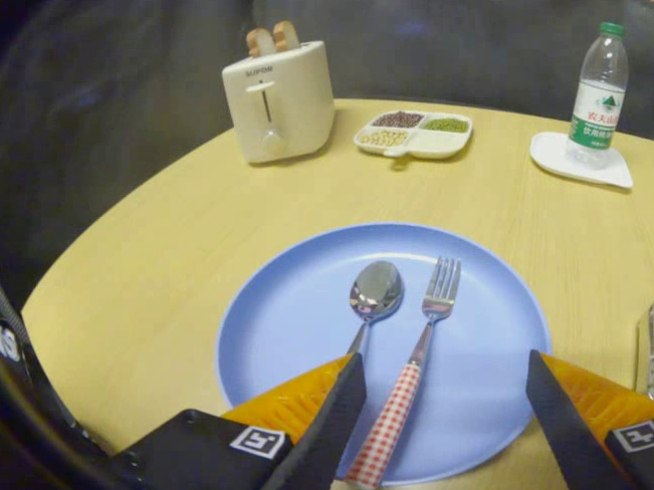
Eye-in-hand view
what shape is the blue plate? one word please round
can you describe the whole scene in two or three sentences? a blue plate with a spoon and a fork on it sits on a light wooden table, with the gripper's orange and black fingers reaching in from the bottom. farther back there's a white toaster with bread sticking out, a white divided dish holding small beans or grains, and a clear water bottle with a green cap on a white coaster or small dish. the background is dark.
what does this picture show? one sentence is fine a gripper is over a blue plate holding a fork and a spoon on a wooden table, with a toaster, a divided dish and a water bottle behind it.
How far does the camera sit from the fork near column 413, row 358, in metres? 0.18 metres.
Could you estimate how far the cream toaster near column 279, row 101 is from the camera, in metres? 0.40 metres.
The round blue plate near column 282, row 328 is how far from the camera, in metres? 0.24 metres.
